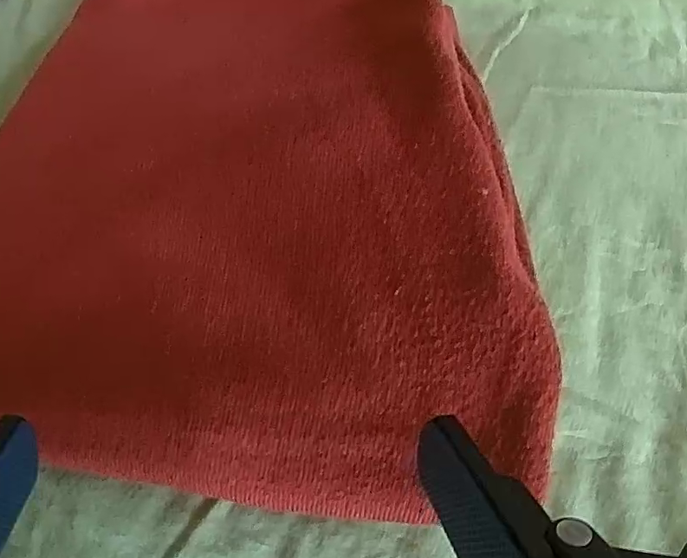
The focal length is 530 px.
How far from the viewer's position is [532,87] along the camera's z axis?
254mm

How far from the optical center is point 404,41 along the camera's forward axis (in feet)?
0.692

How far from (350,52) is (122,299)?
0.464 ft

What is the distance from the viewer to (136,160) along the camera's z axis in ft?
0.648

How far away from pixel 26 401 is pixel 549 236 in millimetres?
207

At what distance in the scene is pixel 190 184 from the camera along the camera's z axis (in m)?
0.189

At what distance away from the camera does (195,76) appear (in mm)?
224

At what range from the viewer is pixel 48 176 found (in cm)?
19.7

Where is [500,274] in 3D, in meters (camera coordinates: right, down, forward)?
(0.047, -0.001, 0.153)

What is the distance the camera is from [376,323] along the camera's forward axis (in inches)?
6.12

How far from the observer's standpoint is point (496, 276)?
153mm

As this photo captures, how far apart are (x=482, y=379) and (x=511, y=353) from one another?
0.035 ft

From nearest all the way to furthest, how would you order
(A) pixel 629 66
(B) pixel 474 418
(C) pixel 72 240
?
(B) pixel 474 418 < (C) pixel 72 240 < (A) pixel 629 66

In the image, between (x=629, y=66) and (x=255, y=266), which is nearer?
(x=255, y=266)

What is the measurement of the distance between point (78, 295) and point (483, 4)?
0.276m

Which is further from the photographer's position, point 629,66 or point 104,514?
point 629,66

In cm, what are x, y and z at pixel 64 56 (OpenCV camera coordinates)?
(-14.9, -12.6, 24.6)

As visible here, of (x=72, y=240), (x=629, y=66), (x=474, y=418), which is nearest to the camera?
(x=474, y=418)

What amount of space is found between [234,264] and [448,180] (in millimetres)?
76

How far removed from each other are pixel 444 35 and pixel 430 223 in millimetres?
98

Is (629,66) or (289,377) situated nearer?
(289,377)

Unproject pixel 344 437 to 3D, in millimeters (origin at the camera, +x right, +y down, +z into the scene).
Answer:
(1, 43, 142)

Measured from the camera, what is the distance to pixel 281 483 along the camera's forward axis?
0.453 feet
